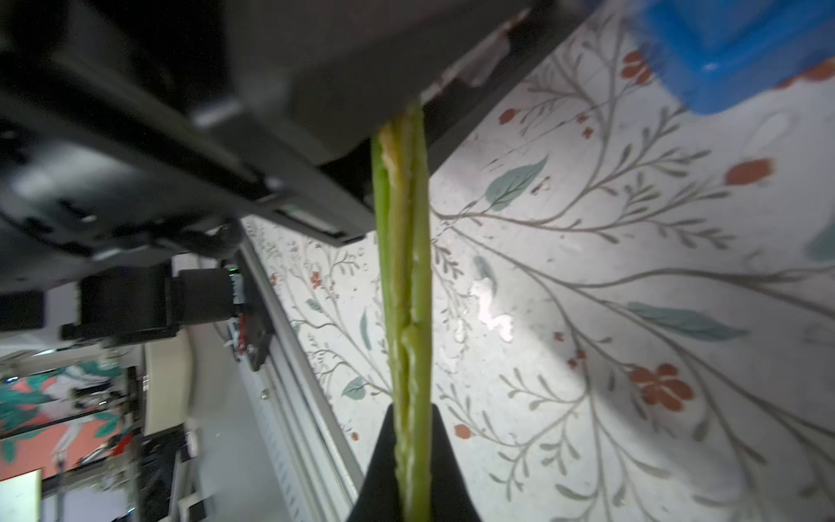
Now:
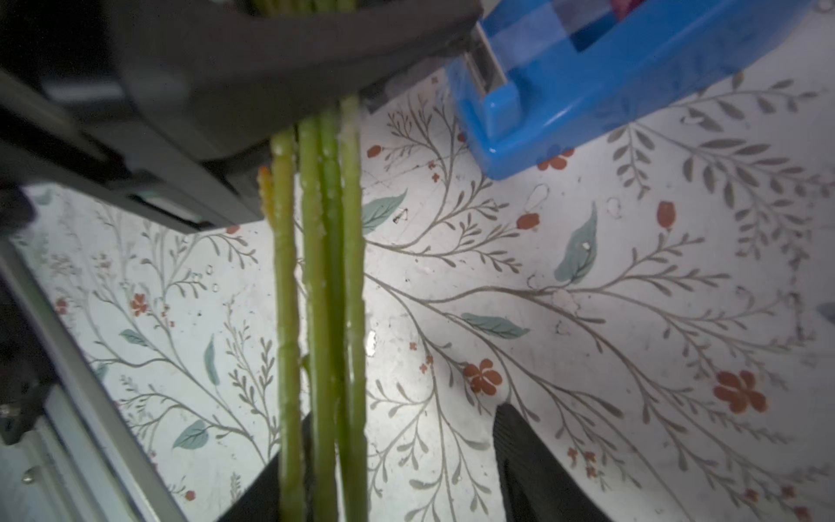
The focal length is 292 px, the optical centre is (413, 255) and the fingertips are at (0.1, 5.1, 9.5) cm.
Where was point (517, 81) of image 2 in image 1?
out of view
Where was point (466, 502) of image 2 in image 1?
out of view
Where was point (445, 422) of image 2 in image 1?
[603, 431]
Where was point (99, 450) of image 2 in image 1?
[298, 386]
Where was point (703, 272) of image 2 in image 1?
out of view
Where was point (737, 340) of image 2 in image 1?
out of view
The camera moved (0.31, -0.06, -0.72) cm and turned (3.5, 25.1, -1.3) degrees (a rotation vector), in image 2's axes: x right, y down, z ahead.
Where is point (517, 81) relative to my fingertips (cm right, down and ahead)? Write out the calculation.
Match in image 1: out of view, so can't triangulate
Estimated depth ≈ 10.0 cm
Right of the camera ≈ 3.6 cm
Down from the camera ≈ -5.6 cm
From the fingertips = (right, down, depth) - fingertips = (3.6, -5.6, 10.0) - (0.1, 5.1, 9.5) = (3.5, -10.7, 0.5) cm
Would closing now pinch that exact spot? no
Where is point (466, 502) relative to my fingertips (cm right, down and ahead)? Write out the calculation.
Match in image 1: out of view, so can't triangulate
Estimated depth ≈ 13.0 cm
Right of the camera ≈ 2.4 cm
Down from the camera ≈ 10.3 cm
From the fingertips = (right, down, depth) - fingertips = (2.4, 10.3, 13.0) - (0.1, 5.1, 9.5) = (2.3, 5.2, 3.5) cm
Would closing now pinch that exact spot? no
